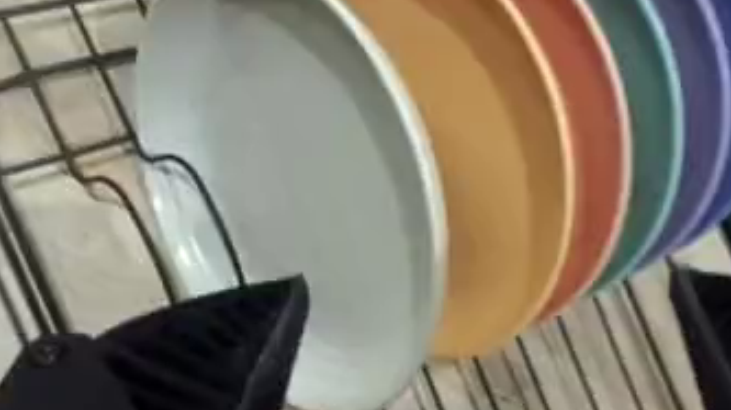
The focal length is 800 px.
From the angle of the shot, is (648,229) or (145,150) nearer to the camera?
(648,229)

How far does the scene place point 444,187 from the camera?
336mm

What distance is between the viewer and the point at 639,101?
29.6 cm

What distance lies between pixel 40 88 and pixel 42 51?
0.057 feet

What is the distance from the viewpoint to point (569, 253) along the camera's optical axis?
29.1 centimetres

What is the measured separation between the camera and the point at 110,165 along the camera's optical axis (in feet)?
1.239

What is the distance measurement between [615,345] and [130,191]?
10.67 inches

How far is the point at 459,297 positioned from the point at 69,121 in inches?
7.40

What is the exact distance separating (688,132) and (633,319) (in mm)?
179

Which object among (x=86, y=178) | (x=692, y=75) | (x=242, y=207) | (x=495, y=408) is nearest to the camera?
(x=692, y=75)

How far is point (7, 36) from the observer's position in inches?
14.74

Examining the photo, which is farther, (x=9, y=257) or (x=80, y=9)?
(x=80, y=9)

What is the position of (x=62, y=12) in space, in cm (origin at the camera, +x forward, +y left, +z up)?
(38.4, 13.3, 8.6)

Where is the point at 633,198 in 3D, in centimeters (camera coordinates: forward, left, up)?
(30.6, -10.5, 0.3)

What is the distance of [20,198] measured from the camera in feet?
1.192

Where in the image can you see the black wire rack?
[9,84]

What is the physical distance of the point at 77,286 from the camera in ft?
1.192

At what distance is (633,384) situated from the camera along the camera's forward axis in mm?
445

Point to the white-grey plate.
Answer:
(284, 172)
